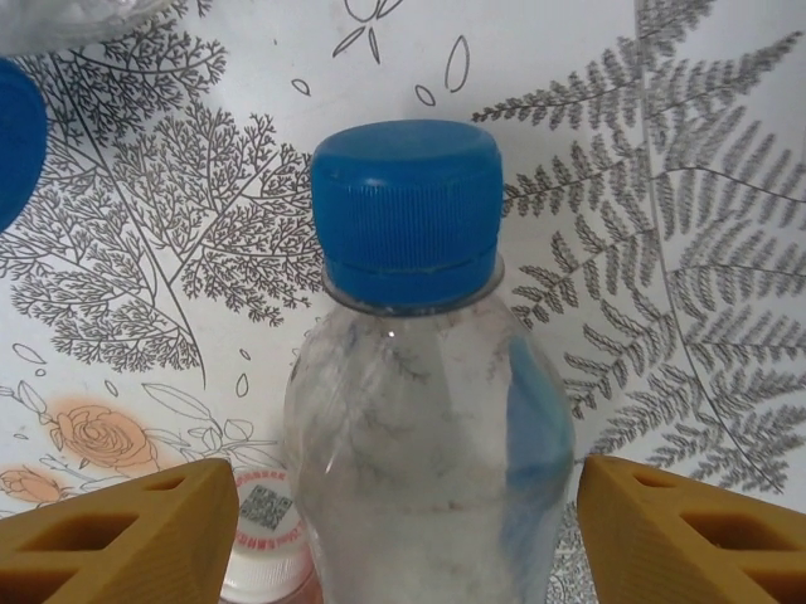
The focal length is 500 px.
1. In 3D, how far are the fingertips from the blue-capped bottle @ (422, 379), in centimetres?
Distance is 2.6 centimetres.
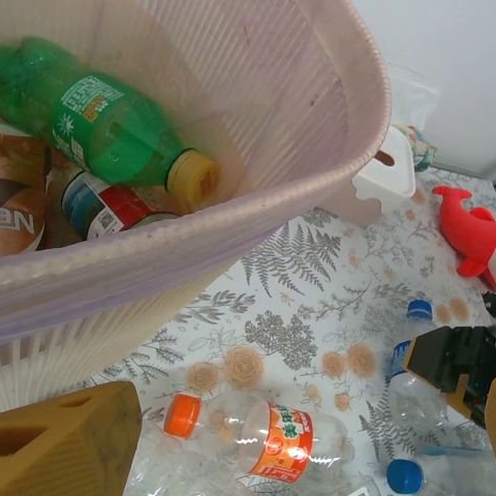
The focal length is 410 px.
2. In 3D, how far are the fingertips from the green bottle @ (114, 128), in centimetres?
Distance is 21.2 centimetres.
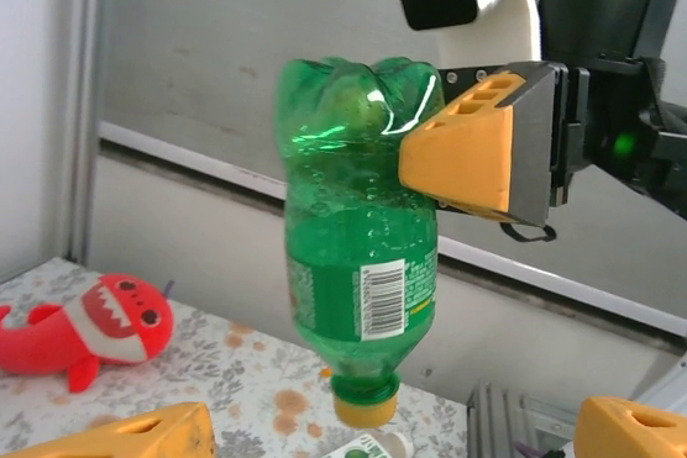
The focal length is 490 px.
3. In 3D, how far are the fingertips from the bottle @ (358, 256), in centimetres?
Distance is 8.5 centimetres.
